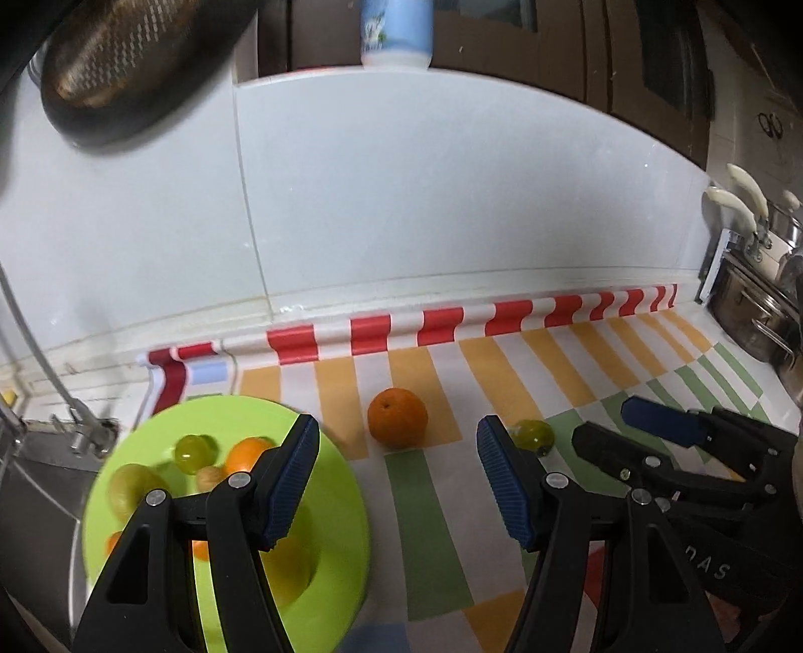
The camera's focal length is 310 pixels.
Does the round orange tangerine come in narrower than 67 millimetres?
yes
Tell me the move, in the camera's own directions (left/right, up/down, forward/back), that brings the bright green round plastic plate at pixel (331,526) to where the round orange tangerine at pixel (398,418) is. Give it in millimeters. No need to be exact. Positive means right and up and forward.
(+37, +55, +45)
